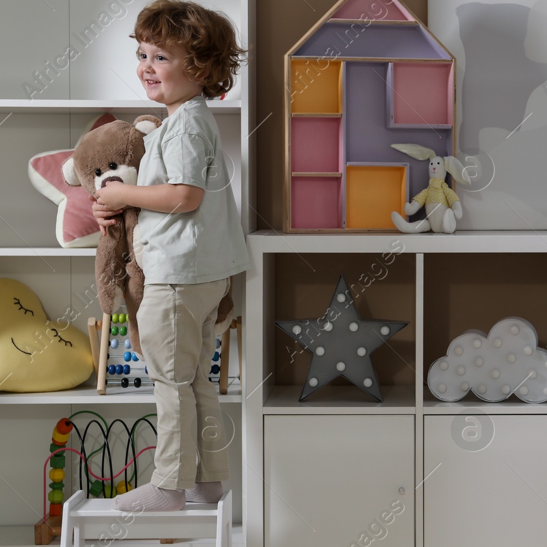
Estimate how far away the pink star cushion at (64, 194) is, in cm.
191.4
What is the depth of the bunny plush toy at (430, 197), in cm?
186.4
